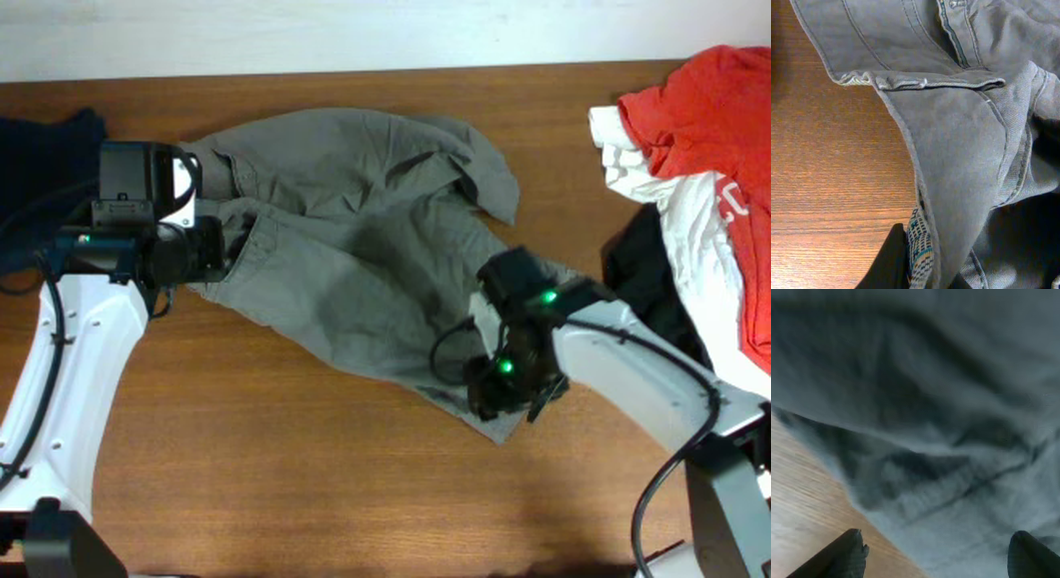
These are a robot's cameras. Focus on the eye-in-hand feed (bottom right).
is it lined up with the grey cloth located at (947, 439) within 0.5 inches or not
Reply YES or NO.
NO

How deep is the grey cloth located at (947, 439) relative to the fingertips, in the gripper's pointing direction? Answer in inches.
1.2 inches

